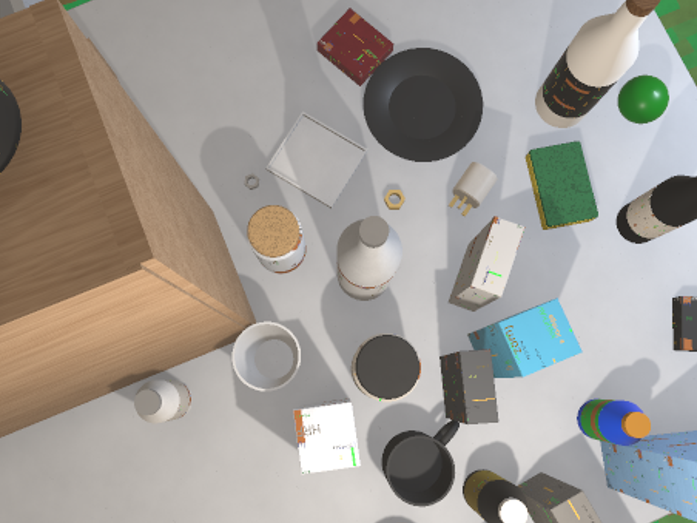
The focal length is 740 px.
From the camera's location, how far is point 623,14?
0.817 m

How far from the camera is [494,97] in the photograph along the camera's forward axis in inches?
42.77

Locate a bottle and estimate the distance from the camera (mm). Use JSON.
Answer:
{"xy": [495, 500], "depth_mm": 851}

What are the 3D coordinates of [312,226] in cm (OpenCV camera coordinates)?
(-5.2, -5.0, 105.2)

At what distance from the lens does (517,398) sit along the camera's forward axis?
1.017m

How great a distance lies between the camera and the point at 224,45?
1.094 metres

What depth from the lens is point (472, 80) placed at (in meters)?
1.075

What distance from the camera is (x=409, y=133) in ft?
3.516

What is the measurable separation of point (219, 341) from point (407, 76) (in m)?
0.470

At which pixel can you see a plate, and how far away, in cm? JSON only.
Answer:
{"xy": [423, 105], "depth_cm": 107.9}

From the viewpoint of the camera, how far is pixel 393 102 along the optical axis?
107.9 centimetres

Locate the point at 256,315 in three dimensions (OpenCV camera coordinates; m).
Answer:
(-0.128, 0.075, 1.031)

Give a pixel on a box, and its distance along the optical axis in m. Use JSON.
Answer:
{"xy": [469, 386], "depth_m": 0.849}

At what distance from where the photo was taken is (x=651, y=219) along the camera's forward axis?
0.955m

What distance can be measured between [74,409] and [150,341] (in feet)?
1.193
